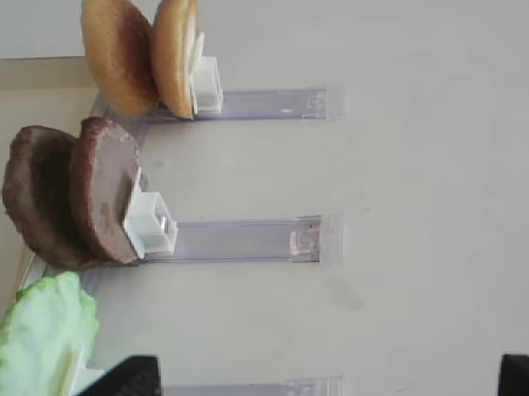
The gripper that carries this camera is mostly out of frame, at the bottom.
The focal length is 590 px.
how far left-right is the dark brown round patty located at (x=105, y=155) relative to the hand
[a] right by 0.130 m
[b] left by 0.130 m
[b] left by 0.130 m
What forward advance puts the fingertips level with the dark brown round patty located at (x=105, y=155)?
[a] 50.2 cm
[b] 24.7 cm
[b] 24.7 cm
